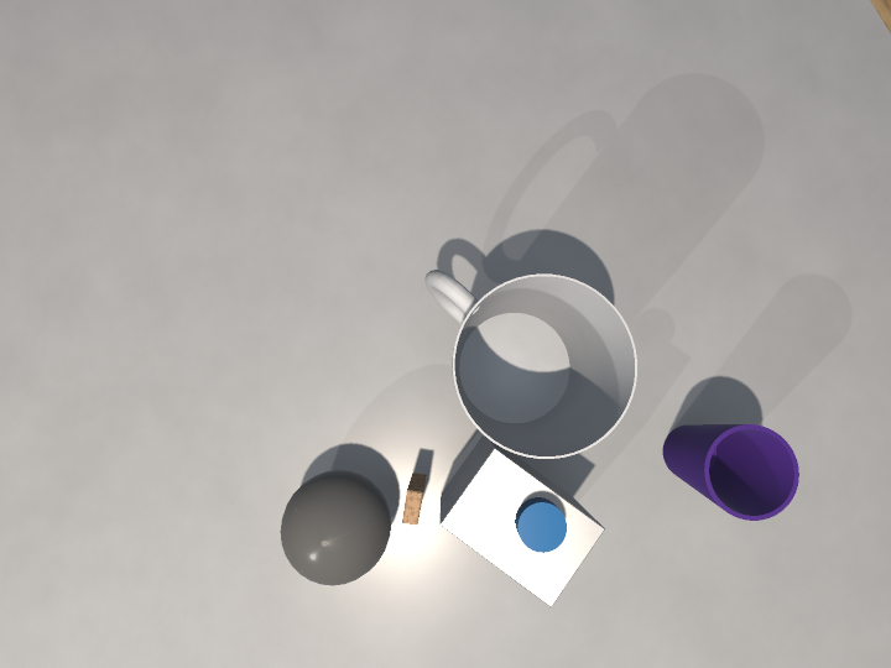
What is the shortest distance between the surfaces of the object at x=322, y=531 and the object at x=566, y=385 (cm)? 7.5 cm
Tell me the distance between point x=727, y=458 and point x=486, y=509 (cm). 17.5 cm
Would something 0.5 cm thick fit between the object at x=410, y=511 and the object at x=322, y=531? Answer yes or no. Yes
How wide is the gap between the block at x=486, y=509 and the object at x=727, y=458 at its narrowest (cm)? 6.1 cm
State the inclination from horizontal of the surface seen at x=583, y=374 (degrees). 85°
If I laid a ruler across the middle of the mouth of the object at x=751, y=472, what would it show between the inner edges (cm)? 4.7 cm
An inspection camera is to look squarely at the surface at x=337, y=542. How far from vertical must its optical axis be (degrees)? 11°
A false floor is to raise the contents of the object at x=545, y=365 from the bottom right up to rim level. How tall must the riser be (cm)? 10.7 cm
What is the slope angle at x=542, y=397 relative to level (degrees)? 0°
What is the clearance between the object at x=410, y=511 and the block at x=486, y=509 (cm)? 1.2 cm
